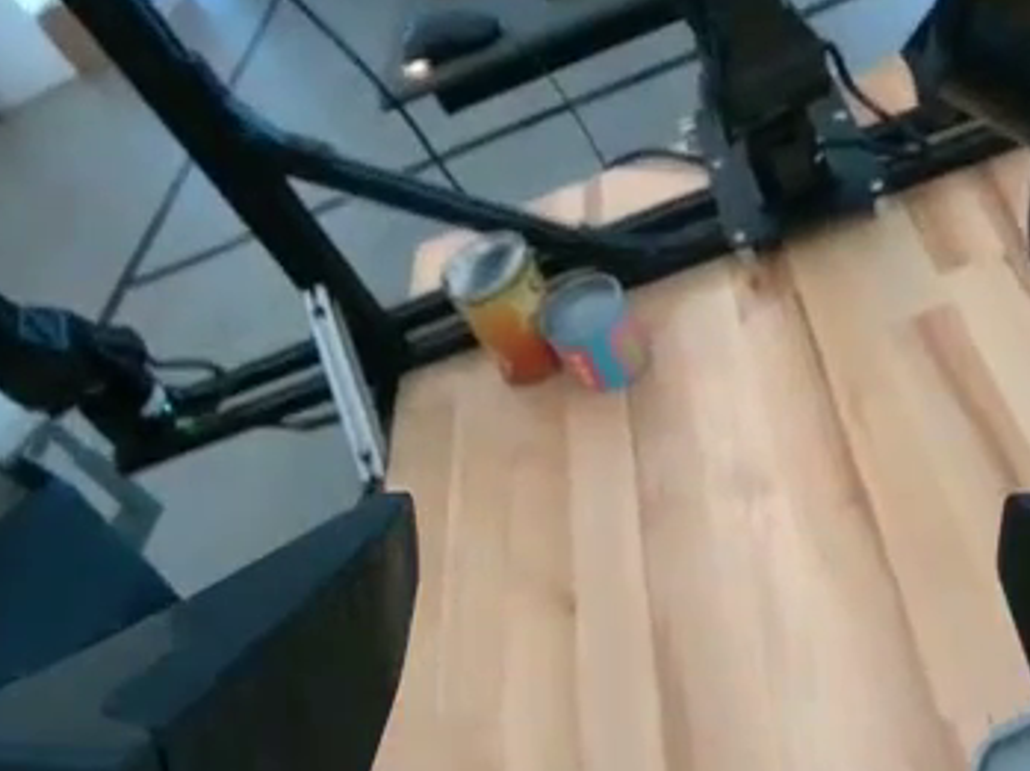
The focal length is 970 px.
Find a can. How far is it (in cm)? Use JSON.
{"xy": [494, 279], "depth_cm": 69.6}
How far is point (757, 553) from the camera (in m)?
0.555
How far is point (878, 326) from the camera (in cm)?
64.2
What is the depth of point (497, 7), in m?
1.111
